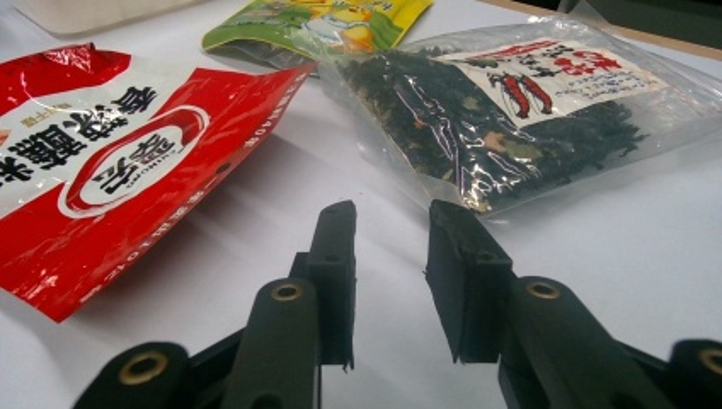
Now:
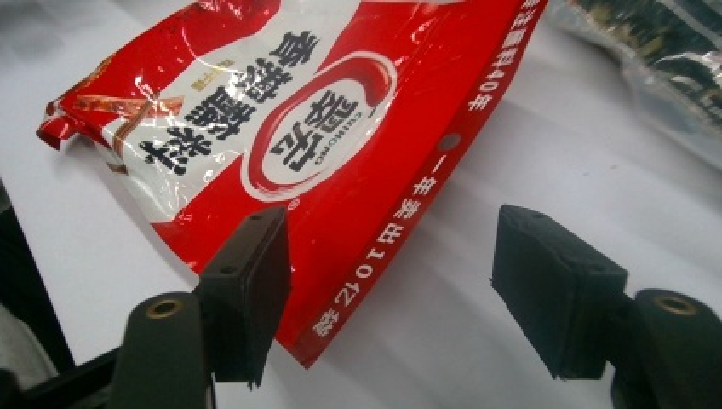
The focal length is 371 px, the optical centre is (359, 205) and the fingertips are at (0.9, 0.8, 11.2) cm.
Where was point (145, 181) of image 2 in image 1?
out of view
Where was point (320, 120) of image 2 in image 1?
[142, 155]
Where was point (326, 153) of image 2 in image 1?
[137, 179]
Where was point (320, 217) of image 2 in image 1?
[119, 226]
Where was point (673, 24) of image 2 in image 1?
[396, 101]
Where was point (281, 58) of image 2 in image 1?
[122, 107]
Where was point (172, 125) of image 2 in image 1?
out of view
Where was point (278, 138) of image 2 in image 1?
[102, 169]
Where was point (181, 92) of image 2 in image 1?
[8, 127]
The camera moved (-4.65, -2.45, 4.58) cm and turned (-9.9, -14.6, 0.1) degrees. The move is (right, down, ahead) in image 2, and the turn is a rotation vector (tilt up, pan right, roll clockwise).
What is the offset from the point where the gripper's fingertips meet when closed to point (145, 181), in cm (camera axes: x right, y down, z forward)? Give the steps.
Match in image 1: out of view, so can't triangulate
Depth by eye ≈ 16.6 cm
Right of the camera = (x - centre x) · depth / focal length = (145 - 359) · 16.6 / 371 = -9.6 cm
Down from the camera = (y - centre y) · depth / focal length = (181 - 205) · 16.6 / 371 = -1.1 cm
Offset = (right, down, depth) - fingertips = (-9.6, -1.1, 16.6) - (0.9, 0.8, 11.2) = (-10.5, -1.9, 5.4) cm
Between the fingers? no
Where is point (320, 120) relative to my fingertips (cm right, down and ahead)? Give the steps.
Match in image 1: (142, 155)
Lens distortion: small
Corrected for the turn = (142, 155) rotated by (9.9, 14.6, -0.1) degrees = (249, 97)
Parallax in x = 249 - 320 = -71 px
Pixels from centre = 249 - 359 = -110 px
Depth = (focal length · move right - pixels from centre · move ahead) / parallax = (371 · (-4.65) - (-110) · 4.58) / (-71) = (-1725.15 - (-503.8)) / (-71) = -1221.35 / (-71) = 17.2 cm
Right of the camera = (x - centre x) · depth / focal length = (320 - 359) · 17.2 / 371 = -1.8 cm
Down from the camera = (y - centre y) · depth / focal length = (120 - 205) · 17.2 / 371 = -3.9 cm
Offset = (right, down, depth) - fingertips = (-1.8, -3.9, 17.2) - (0.9, 0.8, 11.2) = (-2.7, -4.7, 6.0) cm
Between the fingers? no
